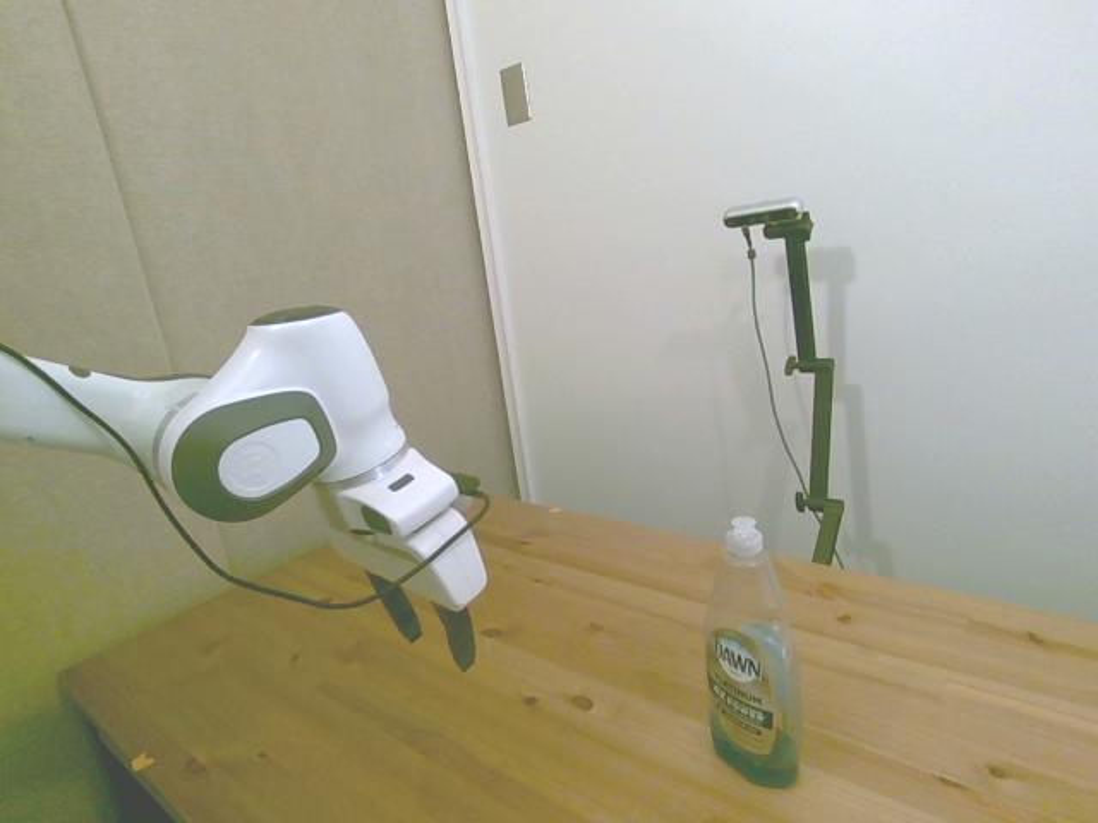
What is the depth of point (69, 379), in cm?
48.1
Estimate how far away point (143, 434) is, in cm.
49.8
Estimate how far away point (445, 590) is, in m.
0.522
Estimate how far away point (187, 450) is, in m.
0.438
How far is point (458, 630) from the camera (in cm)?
58.4
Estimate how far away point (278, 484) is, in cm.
46.6
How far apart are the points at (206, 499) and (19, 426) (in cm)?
14.5
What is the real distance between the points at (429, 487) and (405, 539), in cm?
4.3
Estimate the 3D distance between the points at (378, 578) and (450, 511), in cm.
16.0
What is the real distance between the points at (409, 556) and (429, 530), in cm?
4.9
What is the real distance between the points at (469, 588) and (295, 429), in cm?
18.2
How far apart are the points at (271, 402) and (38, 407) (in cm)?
16.4
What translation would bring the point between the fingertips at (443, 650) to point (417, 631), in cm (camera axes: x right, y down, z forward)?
-3.0, -1.0, 2.6
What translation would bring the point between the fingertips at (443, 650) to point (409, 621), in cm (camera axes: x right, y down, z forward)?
-3.7, -2.3, 1.7
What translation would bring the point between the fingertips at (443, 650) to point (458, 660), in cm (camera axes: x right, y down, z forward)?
2.1, -0.7, -4.6
